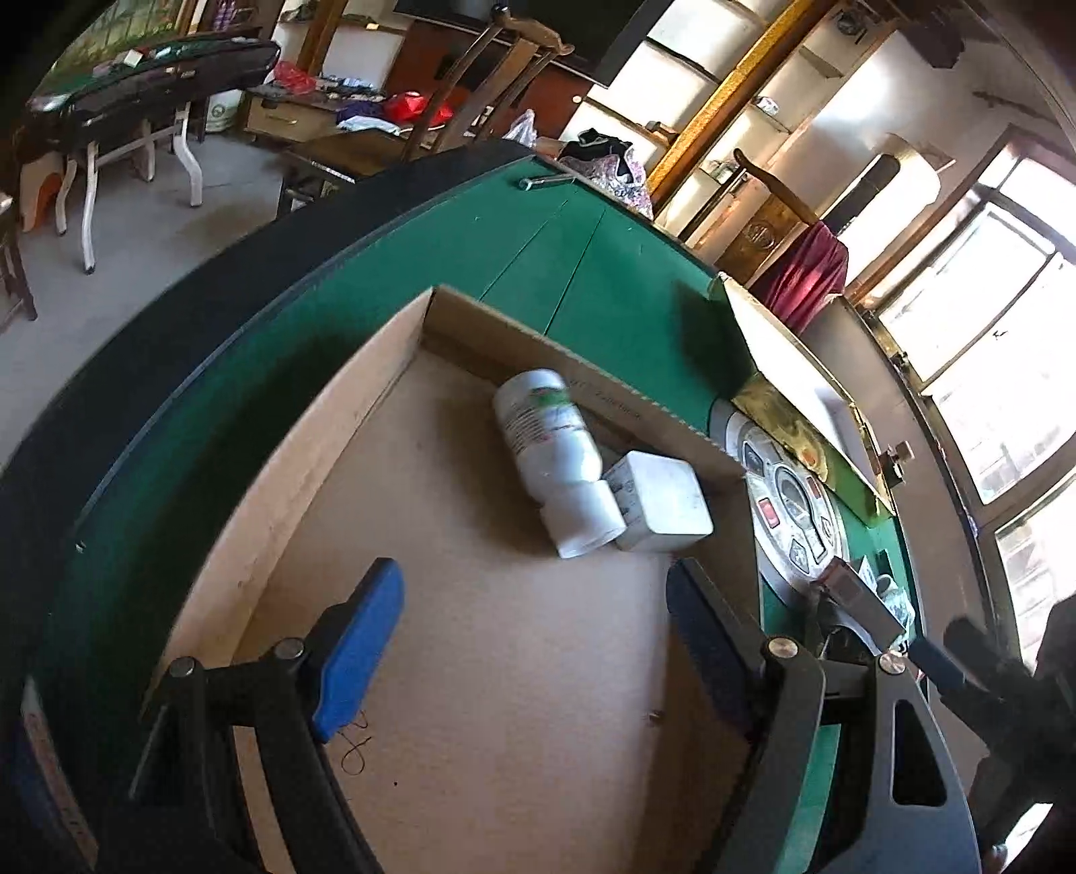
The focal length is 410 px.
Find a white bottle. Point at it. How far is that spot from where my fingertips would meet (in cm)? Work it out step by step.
Where the fingertips would meet: pixel (535, 560), depth ≈ 13.1 cm
White bottle: pixel (555, 450), depth ≈ 16.5 cm
Ahead = object depth - fingertip depth = 16.5 - 13.1 = 3.4 cm
Right of the fingertips ≈ 0.8 cm
Down from the fingertips ≈ -3.6 cm
Straight-line distance = √(ahead² + right² + down²) = √(3.4² + 0.8² + (-3.6)²) = 5.0 cm
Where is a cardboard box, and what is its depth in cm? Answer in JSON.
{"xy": [539, 721], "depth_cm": 13.1}
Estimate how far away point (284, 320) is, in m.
0.170
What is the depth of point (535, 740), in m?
0.126
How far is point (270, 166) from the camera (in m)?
1.342
